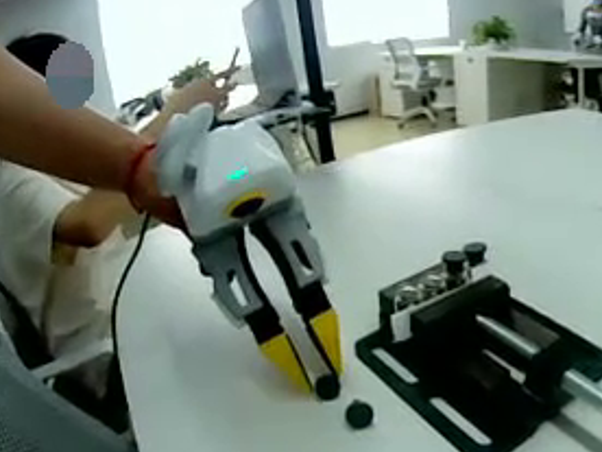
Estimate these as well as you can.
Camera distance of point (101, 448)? Somewhere near 295 millimeters.
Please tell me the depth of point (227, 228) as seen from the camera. The camera is 322 millimeters from point (227, 228).
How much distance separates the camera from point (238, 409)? Point (238, 409) sits about 323 millimeters away.
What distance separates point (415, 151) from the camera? That's 857 millimeters.
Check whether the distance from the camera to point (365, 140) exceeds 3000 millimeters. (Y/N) Y
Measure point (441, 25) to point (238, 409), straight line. Roughly 5552 millimeters in a straight line.
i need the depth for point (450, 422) Approximately 259 millimeters.
